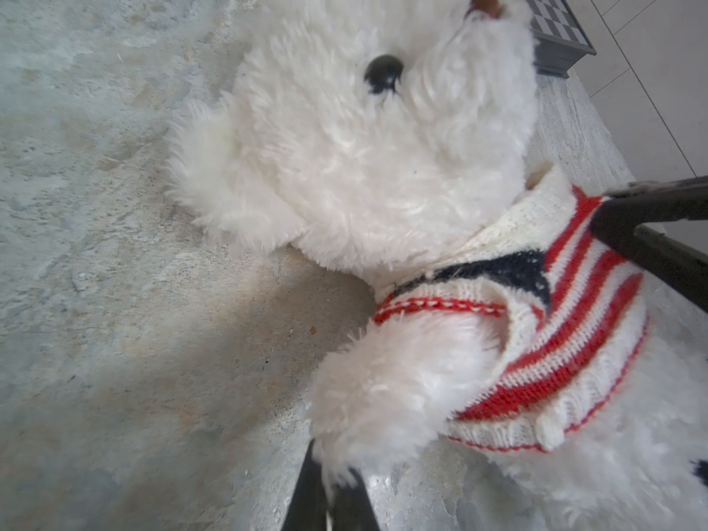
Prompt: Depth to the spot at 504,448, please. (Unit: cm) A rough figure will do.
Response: Its depth is about 12cm.

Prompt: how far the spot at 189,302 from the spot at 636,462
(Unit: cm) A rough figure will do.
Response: The distance is about 19cm.

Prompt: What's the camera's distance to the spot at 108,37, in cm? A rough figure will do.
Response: Roughly 15cm from the viewpoint.

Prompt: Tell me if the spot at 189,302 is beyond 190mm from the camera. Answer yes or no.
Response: No.

